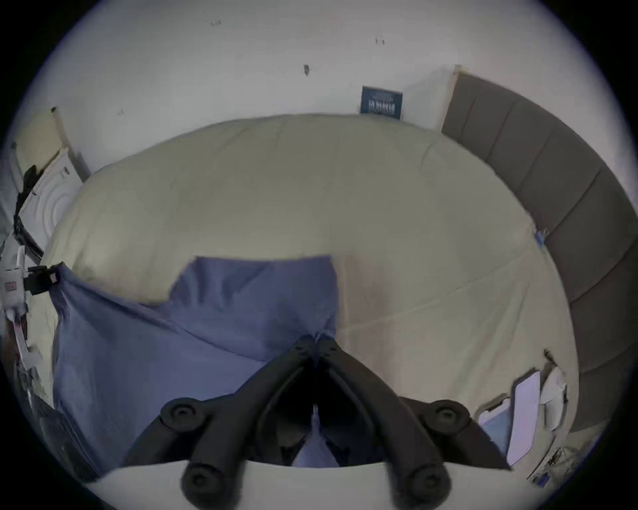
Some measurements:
How far is the surface at (257,302) from where the picture was taken (centimeters)? Don't use digits.
Answer:
Nineteen centimetres.
What's the camera's distance to the surface at (297,230) (centimeters)? Don't use digits.
Answer:
Twenty-six centimetres.
What's the camera's distance to the surface at (406,155) (centimeters)? Don't use digits.
Answer:
Thirty-nine centimetres.
I want to know how far the surface at (215,298) is from the camera. Answer in centimeters. Don't use digits.
Answer:
Twenty centimetres.
From where this photo was taken, how far away is the surface at (210,338) (centimeters)? Don't use digits.
Answer:
Seventeen centimetres.
Which one is more distant from the lens: the surface at (407,168) or the surface at (445,275)?
Answer:
The surface at (407,168).
Please give distance of the surface at (445,275) from the surface at (215,298). Answer in centimeters. Don't use digits.
Answer:
Twenty-nine centimetres.
